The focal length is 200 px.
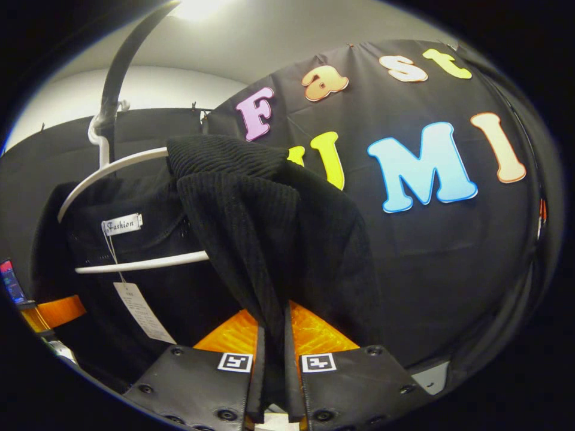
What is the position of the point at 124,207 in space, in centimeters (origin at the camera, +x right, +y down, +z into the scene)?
(-14.0, -0.9, 12.2)

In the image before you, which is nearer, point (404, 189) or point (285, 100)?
point (404, 189)

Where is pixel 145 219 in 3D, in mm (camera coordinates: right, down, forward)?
(-114, 3, 124)

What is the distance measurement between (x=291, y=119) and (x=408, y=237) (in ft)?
2.523

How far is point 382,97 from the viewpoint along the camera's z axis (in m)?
0.551

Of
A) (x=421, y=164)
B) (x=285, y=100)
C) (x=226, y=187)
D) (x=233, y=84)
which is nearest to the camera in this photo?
(x=226, y=187)

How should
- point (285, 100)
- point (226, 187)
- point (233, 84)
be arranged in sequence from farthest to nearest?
point (233, 84) > point (285, 100) > point (226, 187)

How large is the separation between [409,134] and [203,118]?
49.80 inches

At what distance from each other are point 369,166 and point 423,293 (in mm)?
549

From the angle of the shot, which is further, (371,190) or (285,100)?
(285,100)

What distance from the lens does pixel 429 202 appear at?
49.8 centimetres

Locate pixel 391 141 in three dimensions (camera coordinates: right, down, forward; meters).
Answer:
(0.373, -0.299, 0.566)

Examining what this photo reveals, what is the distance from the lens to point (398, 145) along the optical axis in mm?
550

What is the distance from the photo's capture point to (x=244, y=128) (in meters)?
0.972

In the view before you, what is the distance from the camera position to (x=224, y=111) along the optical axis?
1.043 m

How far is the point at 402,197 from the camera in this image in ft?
1.839

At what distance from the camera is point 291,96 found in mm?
805

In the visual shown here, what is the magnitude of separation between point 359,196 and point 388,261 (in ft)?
0.929

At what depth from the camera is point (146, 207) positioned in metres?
0.125

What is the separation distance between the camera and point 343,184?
0.699 metres

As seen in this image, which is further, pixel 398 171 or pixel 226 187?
pixel 398 171

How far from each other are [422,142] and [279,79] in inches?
33.52

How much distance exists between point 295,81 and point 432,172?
32.43 inches
